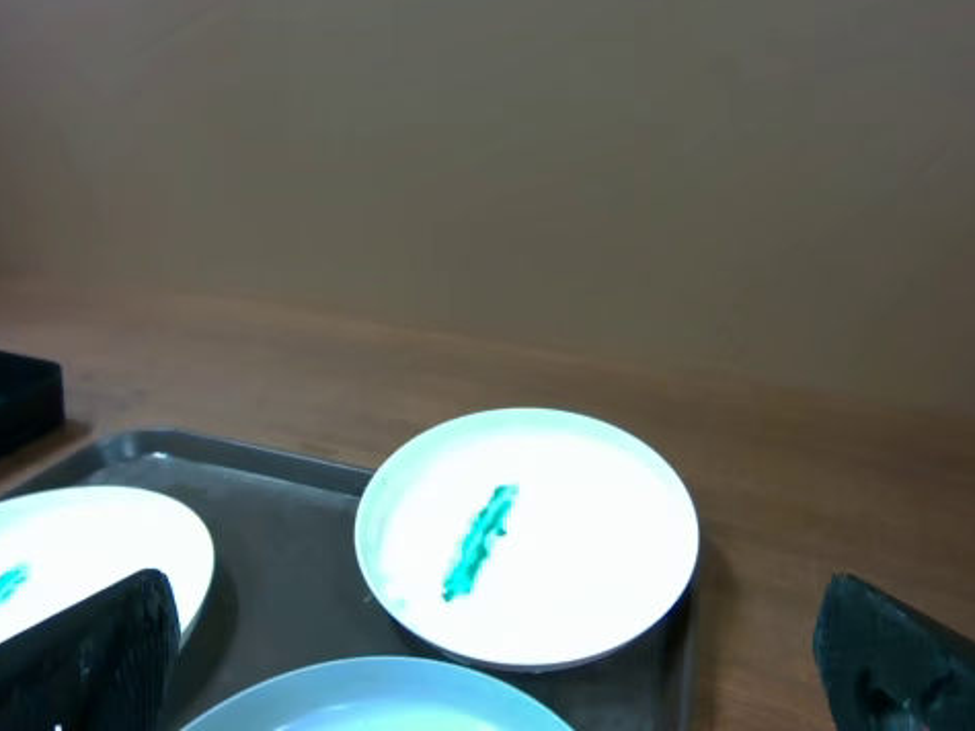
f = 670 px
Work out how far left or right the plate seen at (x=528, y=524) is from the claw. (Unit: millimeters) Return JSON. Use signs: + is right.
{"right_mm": 17}

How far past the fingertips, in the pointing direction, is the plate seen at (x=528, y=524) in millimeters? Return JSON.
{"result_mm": 245}

